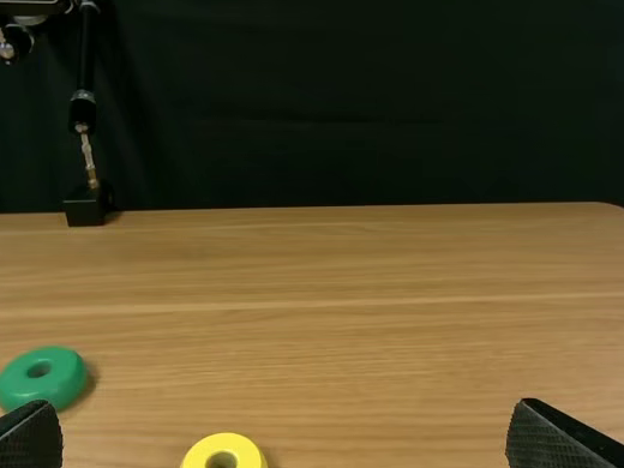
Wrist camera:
camera to the surface at column 540, row 443 distance pls
(1) 3 inches
(2) 2 inches
(3) 7 inches
(4) 14 inches
Answer: (1)
camera to the surface at column 167, row 91 distance pls
(1) 27 inches
(2) 56 inches
Answer: (1)
camera to the surface at column 427, row 341 distance pls
(1) 5 inches
(2) 15 inches
(3) 9 inches
Answer: (2)
camera to the surface at column 117, row 439 distance pls
(1) 11 inches
(2) 7 inches
Answer: (1)
camera to the surface at column 533, row 403 distance pls
(1) 3 inches
(2) 2 inches
Answer: (1)
